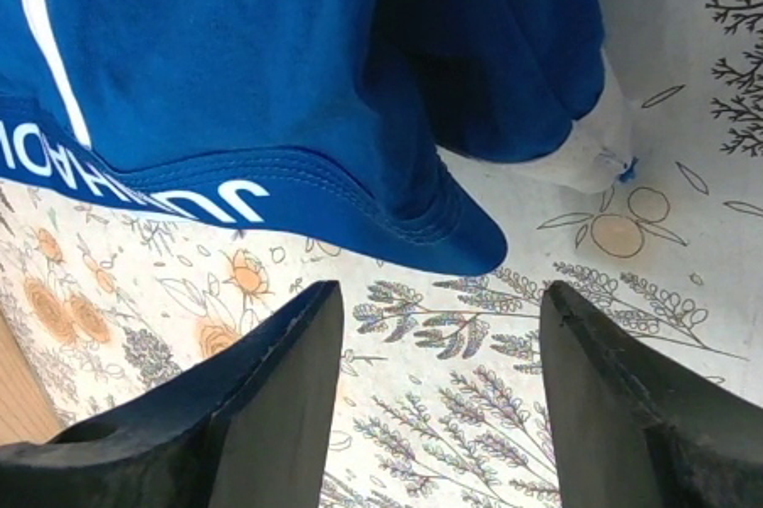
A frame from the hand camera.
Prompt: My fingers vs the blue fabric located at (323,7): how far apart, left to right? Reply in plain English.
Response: To be in line with the blue fabric located at (323,7), the fingertips should slide 1.6 cm left.

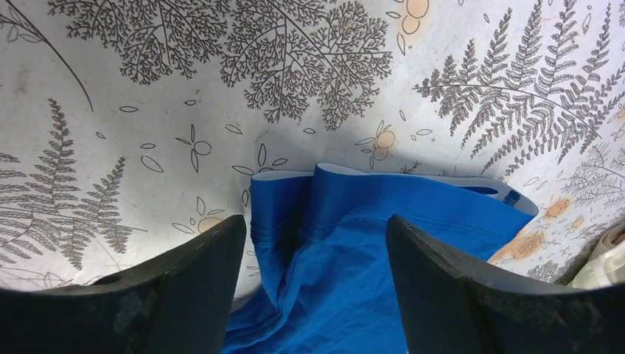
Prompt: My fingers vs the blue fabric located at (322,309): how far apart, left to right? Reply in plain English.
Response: To be in line with the blue fabric, the fingertips should slide 0.5 cm right.

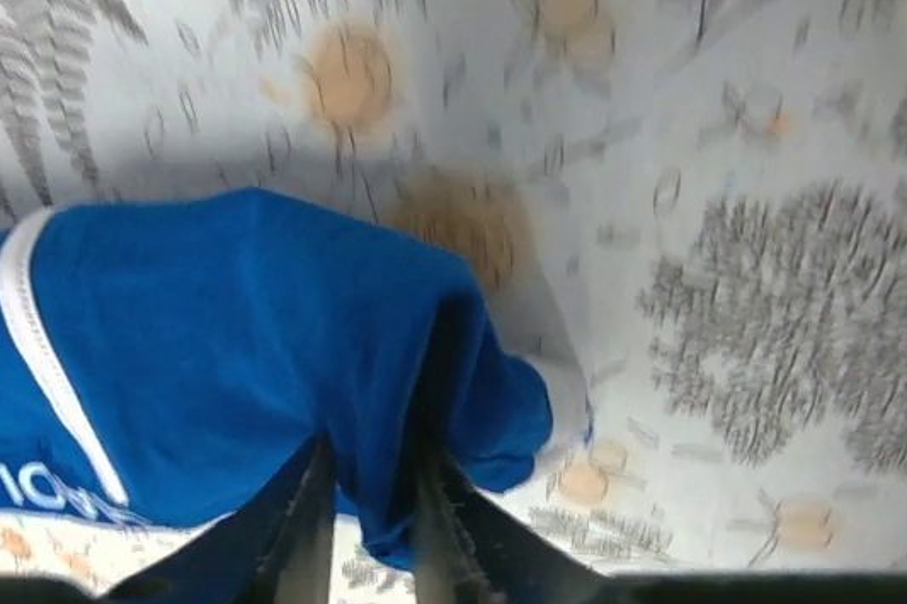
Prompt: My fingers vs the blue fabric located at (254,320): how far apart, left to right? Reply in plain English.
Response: To be in line with the blue fabric, the fingertips should slide 2.2 cm left.

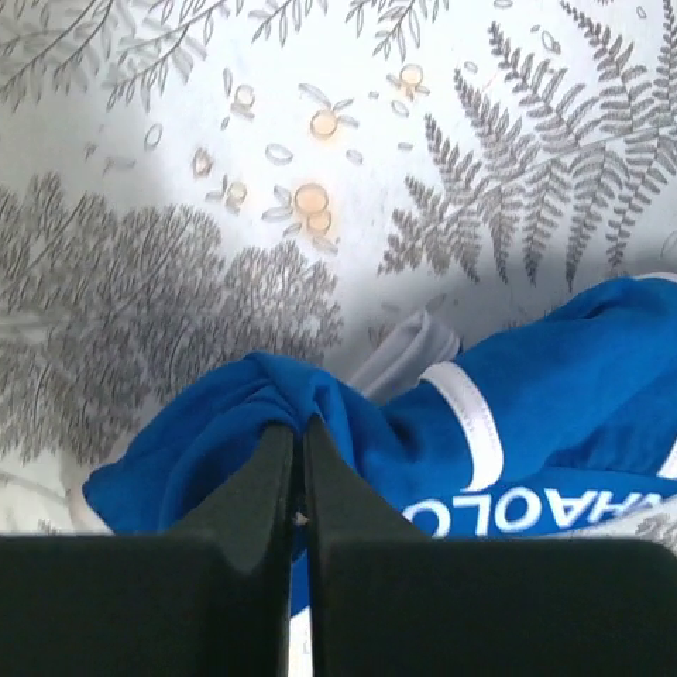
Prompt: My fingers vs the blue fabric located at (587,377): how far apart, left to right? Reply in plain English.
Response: To be in line with the blue fabric, the fingertips should slide 8.9 cm right.

